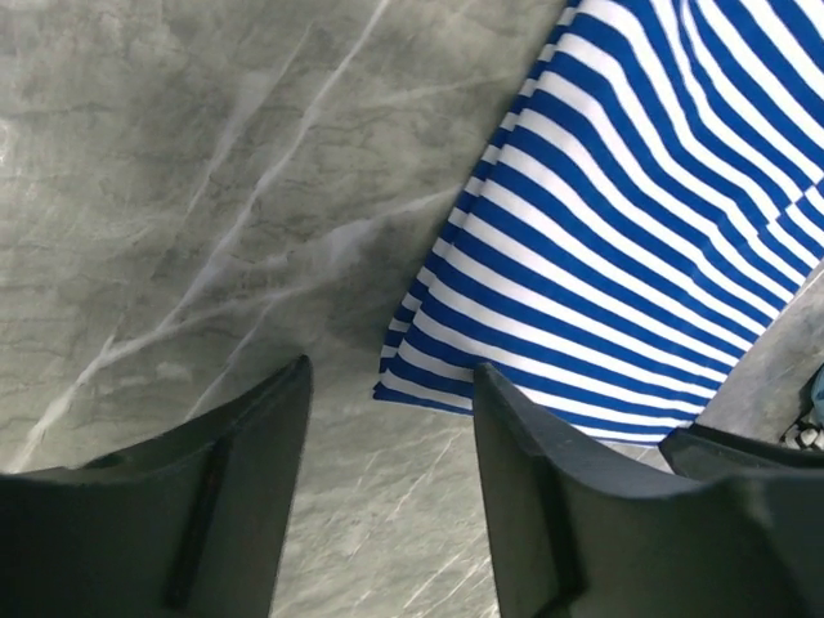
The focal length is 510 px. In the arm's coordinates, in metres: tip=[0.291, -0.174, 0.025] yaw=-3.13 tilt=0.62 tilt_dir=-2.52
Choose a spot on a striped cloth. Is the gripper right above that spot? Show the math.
Striped cloth: at (634, 231)
Where the gripper would land: (369, 347)
Offset right in the picture ≈ 0.084 m
Offset up in the picture ≈ 0.032 m
Picture right, in the arm's axes = (cos(yaw), sin(yaw)) = (cos(-3.13), sin(-3.13)) = (-1.000, -0.012)
Picture up, in the arm's axes = (-sin(yaw), cos(yaw)) = (0.012, -1.000)
Move = offset right · picture right + offset up · picture up = 0.084 · (-1.000, -0.012) + 0.032 · (0.012, -1.000) = (-0.084, -0.033) m
Goal = tip + move = (0.291, -0.174) + (-0.084, -0.033) = (0.207, -0.207) m
Distance to move = √((-0.084)² + (-0.033)²) = 0.090 m
Lined up (within 0.02 m)? 0.090 ≥ 0.02, so no
